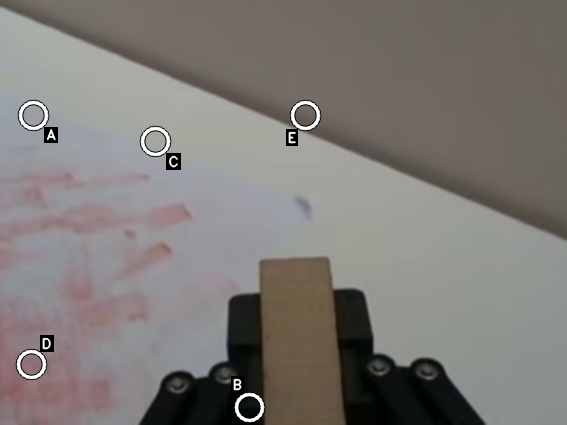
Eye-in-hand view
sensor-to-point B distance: 14 centimetres
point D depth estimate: 27 centimetres
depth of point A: 38 centimetres
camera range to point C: 38 centimetres
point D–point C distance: 15 centimetres
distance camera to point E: 40 centimetres
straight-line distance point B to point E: 28 centimetres
